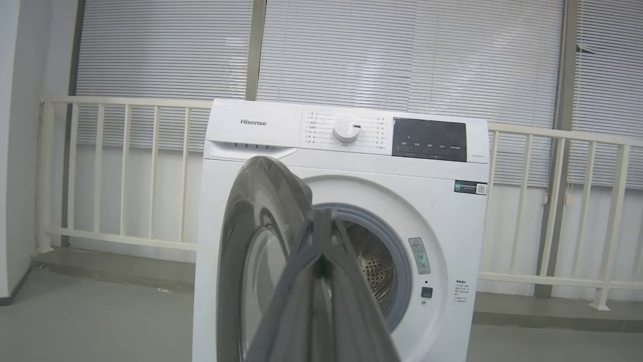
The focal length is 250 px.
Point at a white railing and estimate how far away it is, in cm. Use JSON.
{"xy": [501, 128], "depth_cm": 104.6}
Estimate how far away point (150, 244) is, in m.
1.14
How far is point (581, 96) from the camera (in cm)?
112.9
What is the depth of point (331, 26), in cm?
119.2
